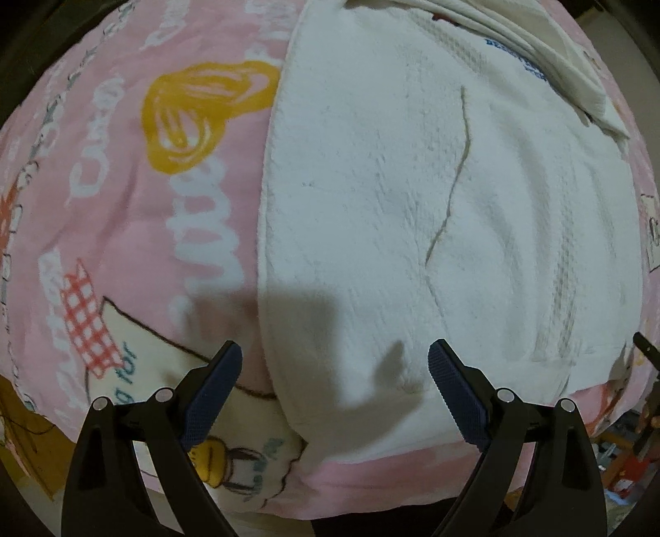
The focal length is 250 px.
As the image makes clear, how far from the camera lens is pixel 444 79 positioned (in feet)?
0.495

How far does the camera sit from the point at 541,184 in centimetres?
15.7

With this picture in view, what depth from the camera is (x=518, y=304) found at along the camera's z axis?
0.163 metres

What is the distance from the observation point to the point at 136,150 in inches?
5.38
